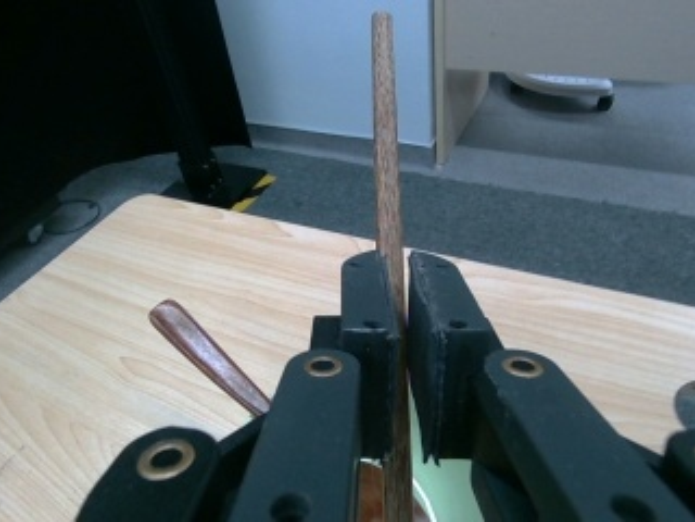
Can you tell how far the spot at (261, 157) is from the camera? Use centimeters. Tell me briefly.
Around 174.7 centimeters.
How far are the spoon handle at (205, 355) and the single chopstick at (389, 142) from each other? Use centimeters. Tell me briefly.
Roughly 15.4 centimeters in a straight line.
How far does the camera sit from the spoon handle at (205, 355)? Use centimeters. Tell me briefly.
Approximately 23.3 centimeters.
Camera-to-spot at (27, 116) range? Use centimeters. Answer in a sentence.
It's about 128.5 centimeters away.
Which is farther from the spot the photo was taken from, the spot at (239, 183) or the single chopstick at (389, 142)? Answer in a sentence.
The spot at (239, 183) is deeper.
